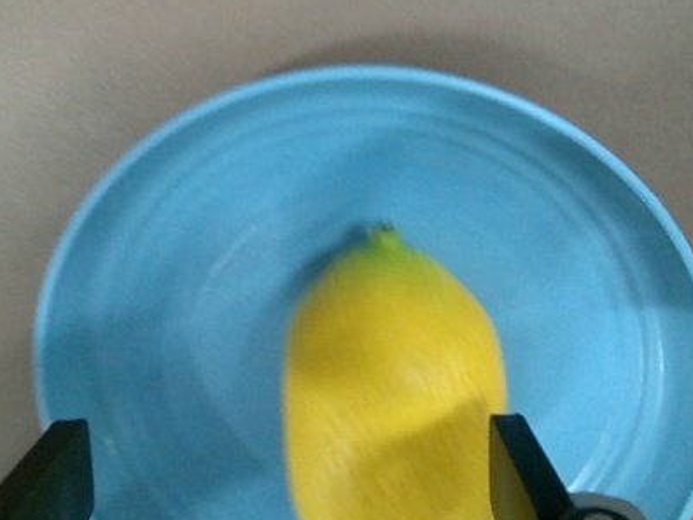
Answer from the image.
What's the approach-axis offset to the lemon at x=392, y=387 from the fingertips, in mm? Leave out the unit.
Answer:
6
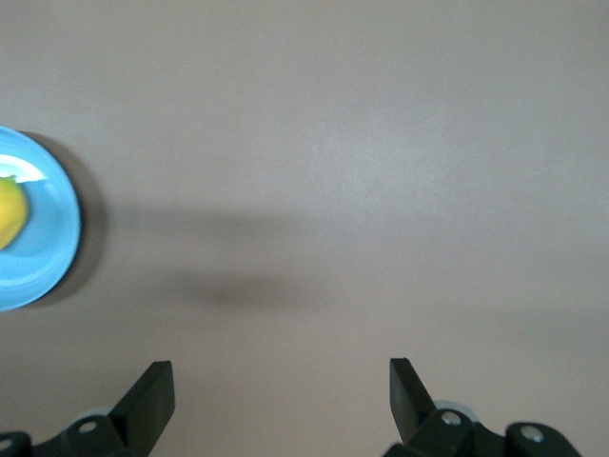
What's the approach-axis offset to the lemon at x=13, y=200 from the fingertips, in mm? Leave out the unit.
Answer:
230
